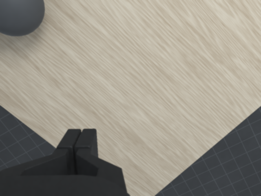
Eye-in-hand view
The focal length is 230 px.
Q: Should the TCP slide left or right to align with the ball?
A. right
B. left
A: B.
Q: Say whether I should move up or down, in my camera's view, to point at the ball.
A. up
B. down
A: A.
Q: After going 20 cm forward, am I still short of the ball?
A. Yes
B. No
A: B.
